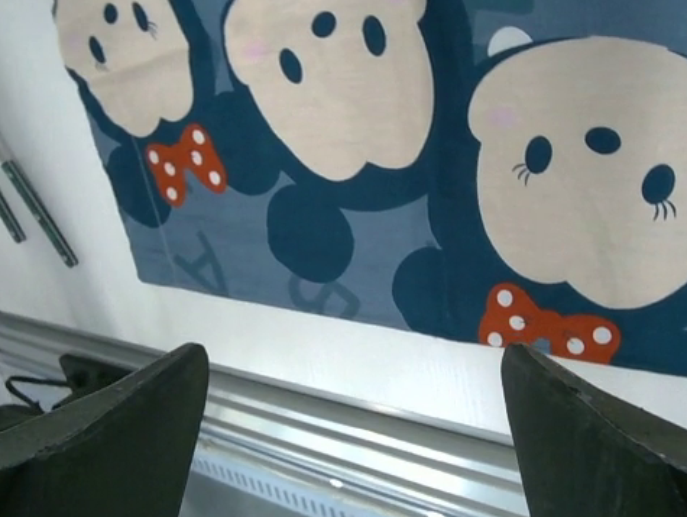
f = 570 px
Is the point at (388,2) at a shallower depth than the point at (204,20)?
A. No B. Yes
B

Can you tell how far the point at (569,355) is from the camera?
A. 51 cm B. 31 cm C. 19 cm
B

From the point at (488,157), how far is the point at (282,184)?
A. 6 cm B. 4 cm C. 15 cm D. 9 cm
C

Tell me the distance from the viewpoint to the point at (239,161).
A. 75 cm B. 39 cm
B

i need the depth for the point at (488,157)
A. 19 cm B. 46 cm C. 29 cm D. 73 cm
C

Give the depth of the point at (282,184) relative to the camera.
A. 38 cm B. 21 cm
A

